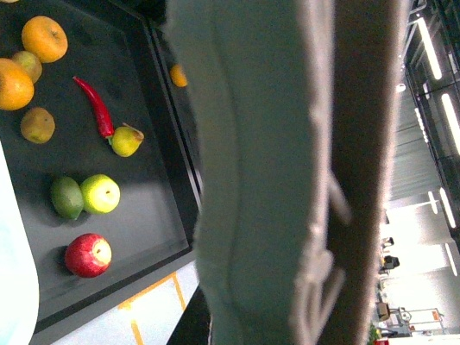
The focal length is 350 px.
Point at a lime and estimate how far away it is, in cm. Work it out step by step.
Position in the image: (67, 200)
Edge pixels: (66, 177), (66, 217)
Span in pixels = 217 - 177 = 40 px
Actual span ≈ 7.3 cm
Distance from the camera = focal length × actual span / span in pixels = 350 × 7.3 / 40 = 63.9 cm
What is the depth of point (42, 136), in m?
0.60
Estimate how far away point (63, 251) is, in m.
0.62
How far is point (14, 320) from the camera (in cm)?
20.0
